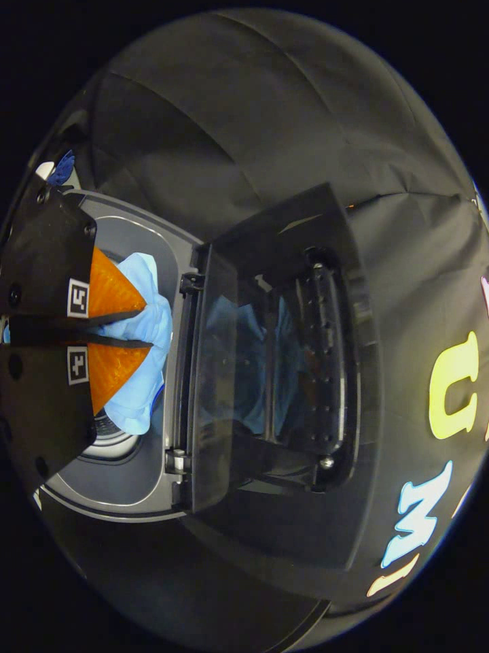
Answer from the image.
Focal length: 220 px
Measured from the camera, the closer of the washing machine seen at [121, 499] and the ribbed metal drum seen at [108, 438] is the washing machine.
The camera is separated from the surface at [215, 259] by 29 cm.
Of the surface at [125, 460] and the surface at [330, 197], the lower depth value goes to the surface at [330, 197].
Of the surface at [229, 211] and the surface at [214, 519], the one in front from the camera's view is the surface at [214, 519].
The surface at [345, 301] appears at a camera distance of 16 cm.
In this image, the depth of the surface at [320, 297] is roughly 18 cm.
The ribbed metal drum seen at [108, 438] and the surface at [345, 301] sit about 36 cm from each other.
